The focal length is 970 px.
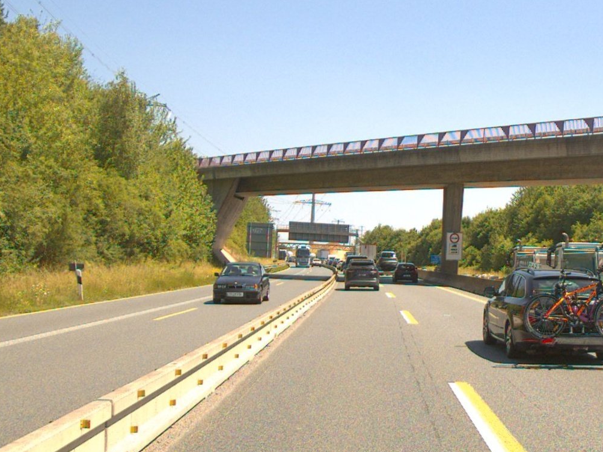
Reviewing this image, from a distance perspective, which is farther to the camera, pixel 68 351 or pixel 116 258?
pixel 116 258

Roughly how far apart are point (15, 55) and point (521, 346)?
3550 centimetres

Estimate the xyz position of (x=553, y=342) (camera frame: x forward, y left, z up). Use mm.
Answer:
(13360, -3536, -1557)

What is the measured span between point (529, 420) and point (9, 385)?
6.20 m

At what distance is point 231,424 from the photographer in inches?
359

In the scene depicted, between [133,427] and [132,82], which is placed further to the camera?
[132,82]

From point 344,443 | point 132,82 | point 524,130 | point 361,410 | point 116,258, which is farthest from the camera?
point 524,130

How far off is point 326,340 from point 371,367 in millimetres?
4671

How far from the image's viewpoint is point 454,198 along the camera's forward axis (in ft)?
241

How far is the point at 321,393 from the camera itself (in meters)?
11.2

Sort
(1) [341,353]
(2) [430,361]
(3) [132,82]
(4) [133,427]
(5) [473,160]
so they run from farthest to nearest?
(5) [473,160]
(3) [132,82]
(1) [341,353]
(2) [430,361]
(4) [133,427]

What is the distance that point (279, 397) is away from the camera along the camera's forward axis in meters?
10.9

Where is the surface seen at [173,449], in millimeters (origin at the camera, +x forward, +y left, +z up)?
(7946, 1026, -1721)

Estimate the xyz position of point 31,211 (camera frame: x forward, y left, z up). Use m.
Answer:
(37.03, 9.87, 0.50)

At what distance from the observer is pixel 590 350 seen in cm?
1354

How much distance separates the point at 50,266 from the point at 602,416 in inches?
1368

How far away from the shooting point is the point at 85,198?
149ft

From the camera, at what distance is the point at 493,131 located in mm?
64363

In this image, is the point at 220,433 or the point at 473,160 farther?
the point at 473,160

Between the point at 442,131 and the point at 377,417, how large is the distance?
2393 inches

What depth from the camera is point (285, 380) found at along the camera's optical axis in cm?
1244

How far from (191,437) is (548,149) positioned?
54.4 meters

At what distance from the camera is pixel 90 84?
6992 cm
